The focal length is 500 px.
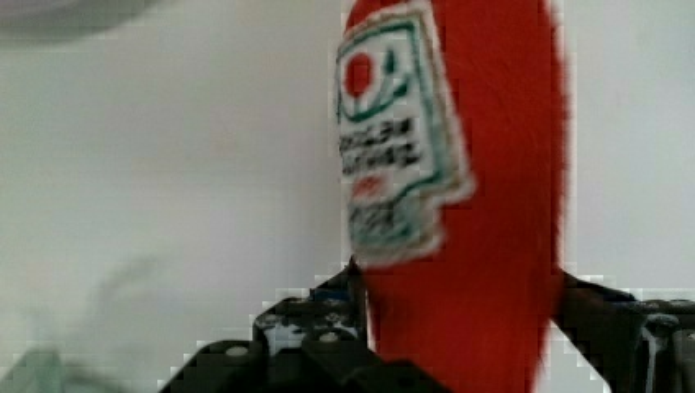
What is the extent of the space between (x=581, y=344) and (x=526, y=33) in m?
0.09

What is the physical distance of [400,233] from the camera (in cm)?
14.5

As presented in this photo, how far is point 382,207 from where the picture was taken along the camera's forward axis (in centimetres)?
14.5

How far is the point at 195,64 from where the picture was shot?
0.748 ft

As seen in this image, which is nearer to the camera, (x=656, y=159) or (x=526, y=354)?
(x=526, y=354)

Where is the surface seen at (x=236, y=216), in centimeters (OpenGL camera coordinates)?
(-5.1, -1.1, -21.9)

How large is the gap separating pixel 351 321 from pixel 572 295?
0.07 metres

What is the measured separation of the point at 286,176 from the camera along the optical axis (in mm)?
222

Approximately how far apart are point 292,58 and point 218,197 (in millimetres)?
70

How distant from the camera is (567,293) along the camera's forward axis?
15.1 cm

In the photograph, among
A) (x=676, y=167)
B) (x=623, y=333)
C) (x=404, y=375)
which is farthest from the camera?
(x=676, y=167)

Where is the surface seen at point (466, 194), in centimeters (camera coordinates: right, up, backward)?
(3.0, -0.1, -13.8)

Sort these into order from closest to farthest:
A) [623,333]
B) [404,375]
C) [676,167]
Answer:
1. [404,375]
2. [623,333]
3. [676,167]

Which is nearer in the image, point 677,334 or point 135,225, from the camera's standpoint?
point 677,334

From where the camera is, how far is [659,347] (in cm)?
11.3

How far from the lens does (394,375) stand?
0.09 metres

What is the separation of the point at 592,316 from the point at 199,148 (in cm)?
16.8

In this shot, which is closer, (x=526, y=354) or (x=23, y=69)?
(x=526, y=354)

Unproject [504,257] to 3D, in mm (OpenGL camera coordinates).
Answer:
(42, -19, -143)

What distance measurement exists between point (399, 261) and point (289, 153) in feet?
0.31

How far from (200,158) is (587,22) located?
184 millimetres

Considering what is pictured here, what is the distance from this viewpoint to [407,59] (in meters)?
0.14

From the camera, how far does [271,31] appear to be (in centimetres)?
22.7
